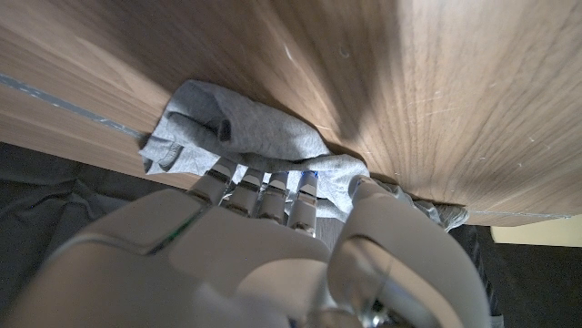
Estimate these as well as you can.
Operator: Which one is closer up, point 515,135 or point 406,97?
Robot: point 406,97
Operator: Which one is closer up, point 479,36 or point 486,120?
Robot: point 479,36
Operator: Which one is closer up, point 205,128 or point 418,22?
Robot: point 418,22
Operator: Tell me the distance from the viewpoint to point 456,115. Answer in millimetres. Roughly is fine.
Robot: 135 mm
